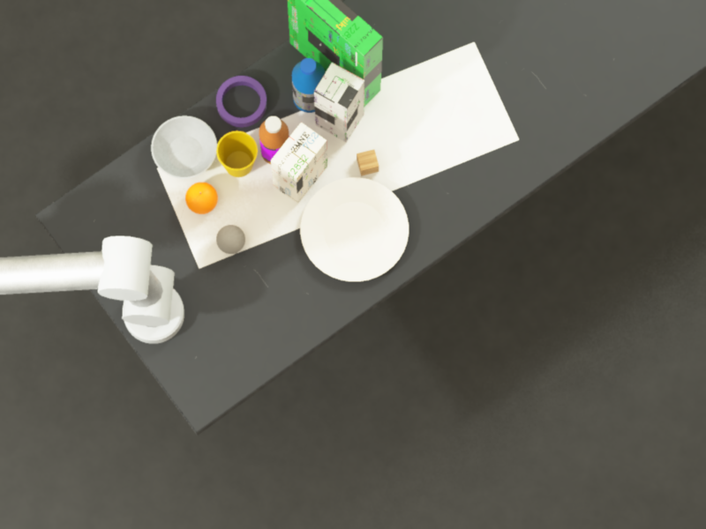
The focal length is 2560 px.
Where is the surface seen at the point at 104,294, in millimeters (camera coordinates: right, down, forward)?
(-448, 55, 4620)

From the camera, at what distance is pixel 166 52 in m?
5.774

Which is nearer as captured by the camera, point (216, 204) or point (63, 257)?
point (63, 257)

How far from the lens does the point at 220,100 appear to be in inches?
198.25

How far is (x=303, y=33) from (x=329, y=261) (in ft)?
1.456

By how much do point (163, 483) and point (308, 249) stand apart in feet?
2.676

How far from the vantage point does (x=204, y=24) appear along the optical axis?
228.02 inches

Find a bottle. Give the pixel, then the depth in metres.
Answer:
[306, 84], 4.912 metres

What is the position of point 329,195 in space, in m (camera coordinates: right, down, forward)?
(-0.046, -0.135, 4.997)

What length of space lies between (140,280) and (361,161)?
0.612 m

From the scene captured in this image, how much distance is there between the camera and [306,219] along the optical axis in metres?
4.981

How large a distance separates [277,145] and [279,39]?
3.018ft

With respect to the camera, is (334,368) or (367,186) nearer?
(367,186)

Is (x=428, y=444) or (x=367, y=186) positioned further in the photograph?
(x=428, y=444)

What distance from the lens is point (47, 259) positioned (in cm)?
463.1

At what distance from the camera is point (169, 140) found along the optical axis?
16.504 ft

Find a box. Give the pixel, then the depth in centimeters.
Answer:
(299, 162), 484.8 centimeters

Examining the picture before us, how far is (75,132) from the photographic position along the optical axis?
5725 millimetres

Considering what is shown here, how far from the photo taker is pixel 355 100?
486.9cm
